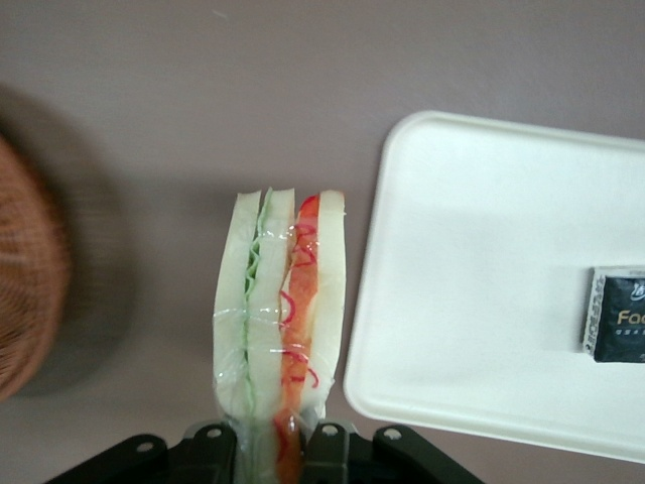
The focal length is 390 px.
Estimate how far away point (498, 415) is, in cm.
35.4
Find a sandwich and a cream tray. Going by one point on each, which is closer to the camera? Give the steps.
Sandwich: pixel (282, 301), depth ≈ 13.2 cm
Cream tray: pixel (484, 262), depth ≈ 32.5 cm
Depths: 13.2 < 32.5
Answer: sandwich
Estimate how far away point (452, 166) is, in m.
0.31
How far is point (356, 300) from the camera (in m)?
0.34
